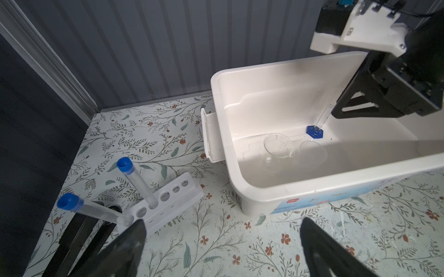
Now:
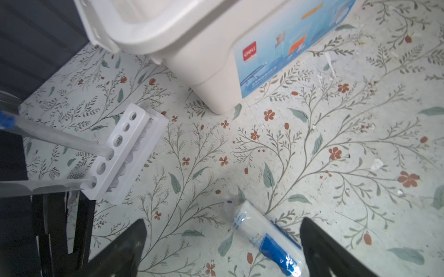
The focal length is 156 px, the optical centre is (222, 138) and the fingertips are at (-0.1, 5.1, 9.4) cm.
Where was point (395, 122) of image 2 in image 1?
out of view
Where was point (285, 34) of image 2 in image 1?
[318, 198]
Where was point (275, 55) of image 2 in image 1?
[306, 203]
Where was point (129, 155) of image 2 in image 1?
[165, 210]
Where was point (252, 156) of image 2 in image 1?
[261, 270]
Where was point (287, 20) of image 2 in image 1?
[322, 195]
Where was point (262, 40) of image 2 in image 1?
[303, 199]
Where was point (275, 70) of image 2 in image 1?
[301, 208]
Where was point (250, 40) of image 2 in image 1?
[297, 198]
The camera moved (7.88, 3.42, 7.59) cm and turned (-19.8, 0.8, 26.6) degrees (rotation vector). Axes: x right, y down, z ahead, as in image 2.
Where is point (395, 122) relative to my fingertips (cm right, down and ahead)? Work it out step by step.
Match in image 1: out of view, so can't triangulate
Depth by eye: about 19.1 cm
Right of the camera = (x - centre x) * depth / focal length = (395 - 222) * 19.1 / 156 = 21.2 cm
Down from the camera = (y - centre y) * depth / focal length = (122 - 138) * 19.1 / 156 = -2.0 cm
Offset = (right, down, depth) - fingertips = (21.2, -2.0, 19.1) - (-0.1, 5.1, 9.4) = (21.3, -7.1, 9.7) cm
Would closing now pinch that exact spot? no
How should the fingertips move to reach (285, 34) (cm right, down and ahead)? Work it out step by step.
Match in image 1: (318, 198)
Lens distortion: small, but non-square pixels can throw off triangulation
Depth by eye: about 16.2 cm
Right of the camera: about 6.5 cm
Down from the camera: about -10.2 cm
Offset = (right, down, depth) - fingertips = (6.5, -10.2, 16.2) - (-0.1, 5.1, 9.4) = (6.6, -15.3, 6.8) cm
Would closing now pinch that exact spot? no
